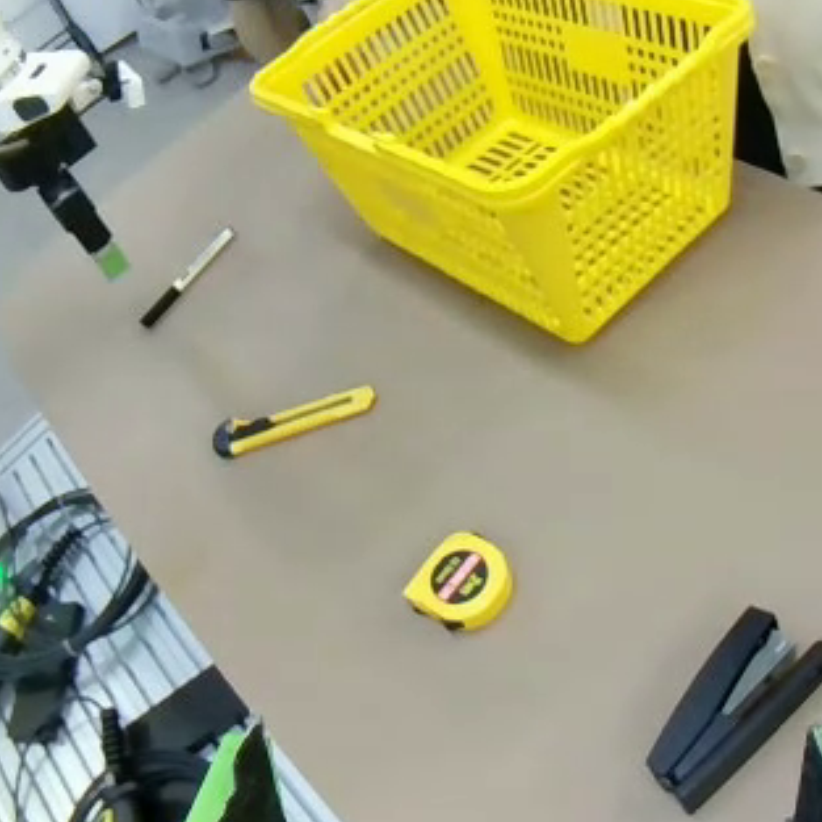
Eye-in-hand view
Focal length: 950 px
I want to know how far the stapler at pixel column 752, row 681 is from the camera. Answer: Maybe 20.1 inches.
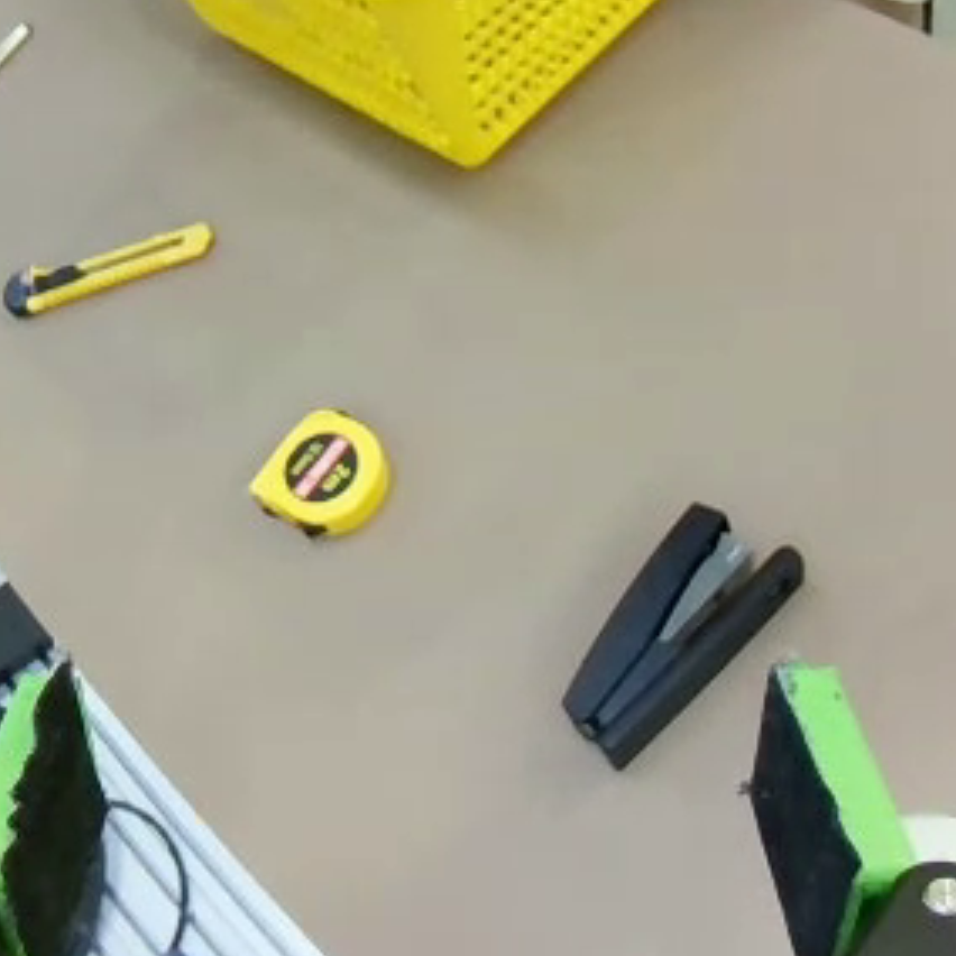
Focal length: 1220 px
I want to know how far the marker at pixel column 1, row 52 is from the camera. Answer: Maybe 36.8 inches.
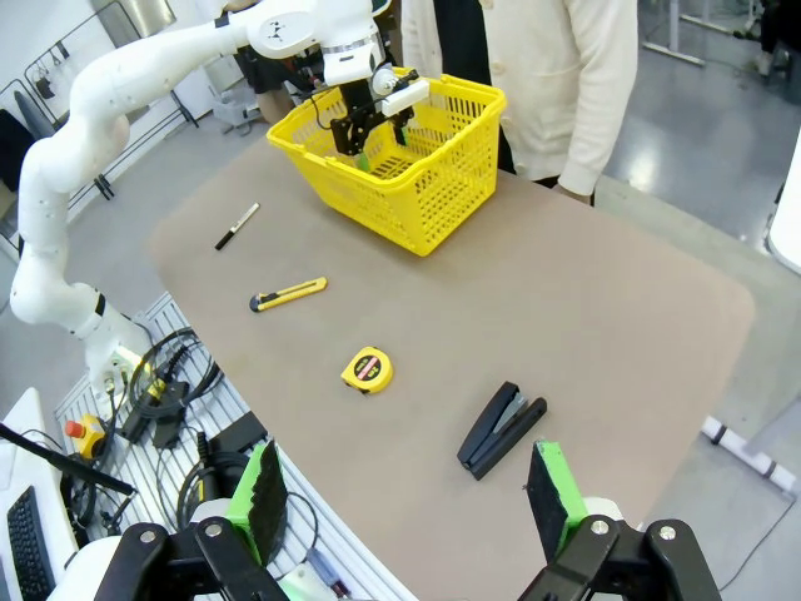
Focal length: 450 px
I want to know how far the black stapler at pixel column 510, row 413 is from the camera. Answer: Maybe 20.2 inches.
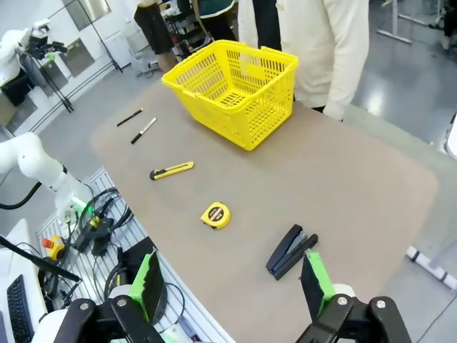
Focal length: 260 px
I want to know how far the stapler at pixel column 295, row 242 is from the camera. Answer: Maybe 20.0 inches.
